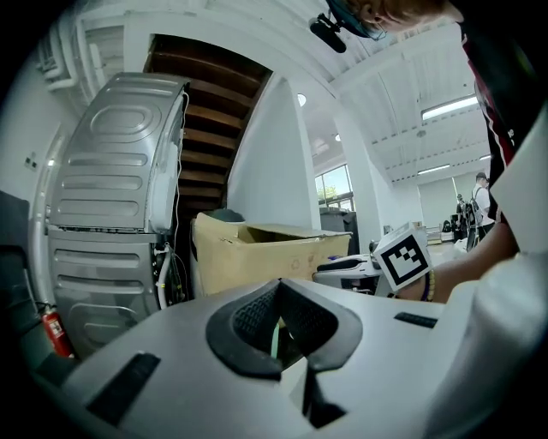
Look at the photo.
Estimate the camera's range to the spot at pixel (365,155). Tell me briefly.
1.22 meters from the camera.

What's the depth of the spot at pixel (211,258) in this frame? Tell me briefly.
Approximately 0.32 meters.

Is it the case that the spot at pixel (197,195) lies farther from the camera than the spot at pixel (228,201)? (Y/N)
N

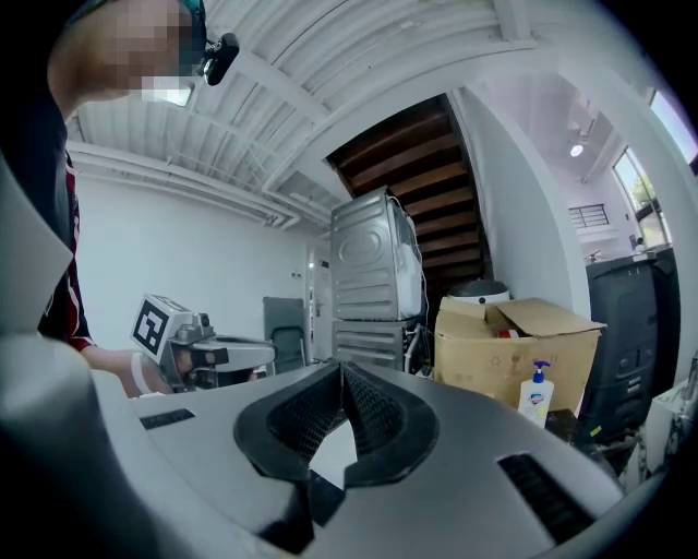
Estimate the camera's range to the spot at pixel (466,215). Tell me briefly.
1.57 meters from the camera.

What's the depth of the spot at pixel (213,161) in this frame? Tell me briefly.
Approximately 1.33 meters.

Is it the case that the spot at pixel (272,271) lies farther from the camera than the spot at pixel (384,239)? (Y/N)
Y

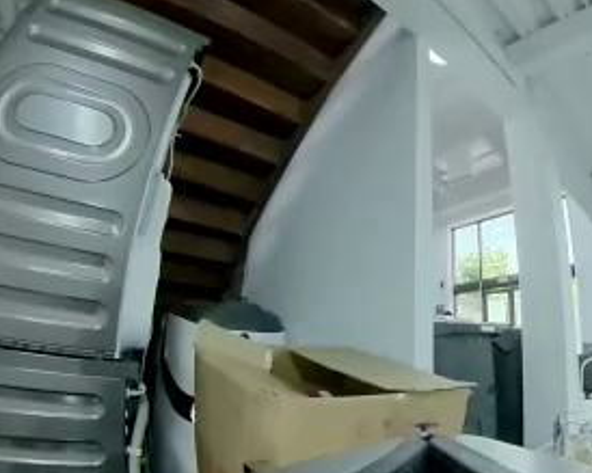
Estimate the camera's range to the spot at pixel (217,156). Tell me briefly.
2.04 meters from the camera.

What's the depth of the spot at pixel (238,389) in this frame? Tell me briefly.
Approximately 0.59 meters.

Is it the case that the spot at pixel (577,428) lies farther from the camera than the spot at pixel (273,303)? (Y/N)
N

